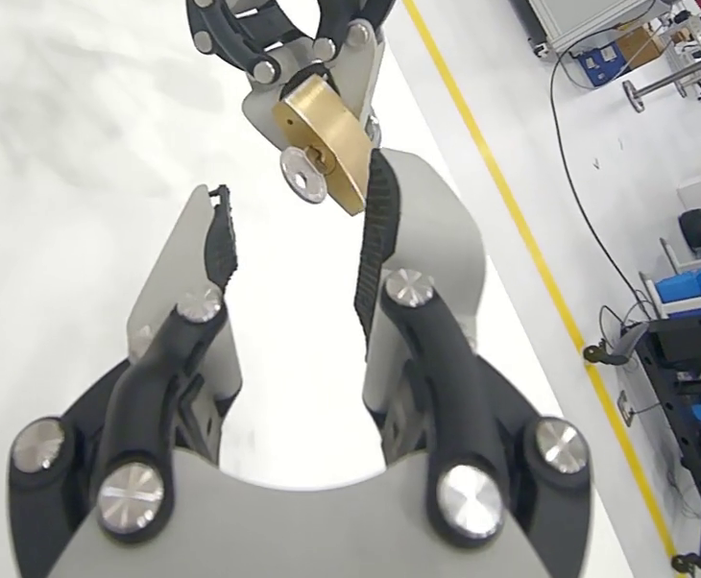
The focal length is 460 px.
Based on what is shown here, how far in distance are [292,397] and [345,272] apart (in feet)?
0.36

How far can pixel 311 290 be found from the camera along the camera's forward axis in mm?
361

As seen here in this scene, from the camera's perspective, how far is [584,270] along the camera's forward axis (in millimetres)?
2377

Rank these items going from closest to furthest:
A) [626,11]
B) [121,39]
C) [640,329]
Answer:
1. [121,39]
2. [640,329]
3. [626,11]

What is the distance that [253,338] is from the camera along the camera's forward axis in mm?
320

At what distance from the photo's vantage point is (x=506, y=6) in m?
2.64

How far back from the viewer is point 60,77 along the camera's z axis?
0.840 ft

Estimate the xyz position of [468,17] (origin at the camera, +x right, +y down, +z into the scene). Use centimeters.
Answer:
(66.1, -141.4, 225.7)

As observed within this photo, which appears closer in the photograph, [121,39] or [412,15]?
[121,39]

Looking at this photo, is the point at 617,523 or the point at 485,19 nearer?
the point at 617,523

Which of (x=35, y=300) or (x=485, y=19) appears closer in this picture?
(x=35, y=300)

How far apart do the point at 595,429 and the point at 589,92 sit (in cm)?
233.2

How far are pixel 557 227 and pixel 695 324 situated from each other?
2.127 ft

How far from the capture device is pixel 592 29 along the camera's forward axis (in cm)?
255.8

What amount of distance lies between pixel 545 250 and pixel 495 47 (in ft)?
3.76

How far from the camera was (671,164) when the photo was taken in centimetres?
402.4

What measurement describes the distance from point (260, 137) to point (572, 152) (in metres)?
2.78

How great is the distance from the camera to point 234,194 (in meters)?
0.33

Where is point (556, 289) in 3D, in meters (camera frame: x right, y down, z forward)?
(0.910, -0.007, 2.138)

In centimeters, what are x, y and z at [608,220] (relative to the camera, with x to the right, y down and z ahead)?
(148.7, -39.5, 273.7)

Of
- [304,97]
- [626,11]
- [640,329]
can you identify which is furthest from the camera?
[626,11]

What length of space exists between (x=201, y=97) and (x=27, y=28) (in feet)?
0.42

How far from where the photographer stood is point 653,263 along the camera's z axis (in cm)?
303.8
